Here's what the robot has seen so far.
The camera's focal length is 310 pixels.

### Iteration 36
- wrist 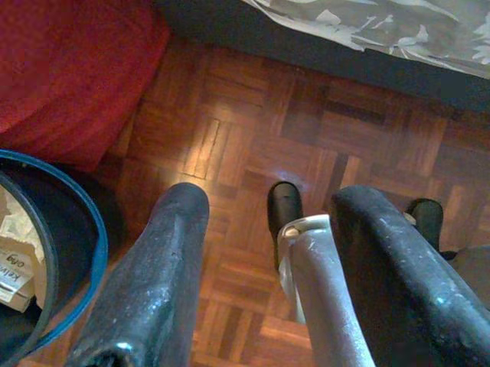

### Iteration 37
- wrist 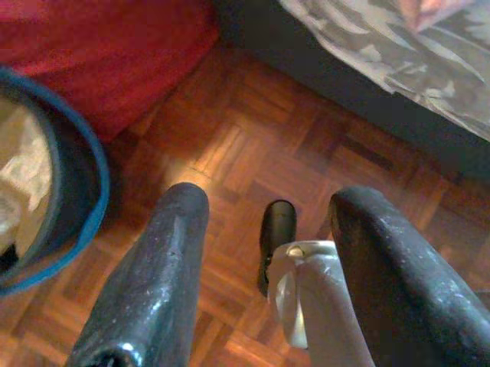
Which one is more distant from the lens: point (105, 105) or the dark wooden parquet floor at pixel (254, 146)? dark wooden parquet floor at pixel (254, 146)
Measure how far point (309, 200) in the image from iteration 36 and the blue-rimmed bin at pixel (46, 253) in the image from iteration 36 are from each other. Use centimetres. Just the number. 47.2
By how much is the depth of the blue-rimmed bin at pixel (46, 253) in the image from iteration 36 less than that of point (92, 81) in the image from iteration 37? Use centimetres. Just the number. 10.3
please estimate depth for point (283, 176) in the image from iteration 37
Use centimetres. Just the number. 66.3
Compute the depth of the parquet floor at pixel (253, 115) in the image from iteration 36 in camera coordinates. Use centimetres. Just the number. 64.1
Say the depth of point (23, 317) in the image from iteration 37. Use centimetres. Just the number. 63.7
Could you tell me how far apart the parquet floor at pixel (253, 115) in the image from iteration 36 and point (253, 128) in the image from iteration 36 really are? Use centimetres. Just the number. 2.7
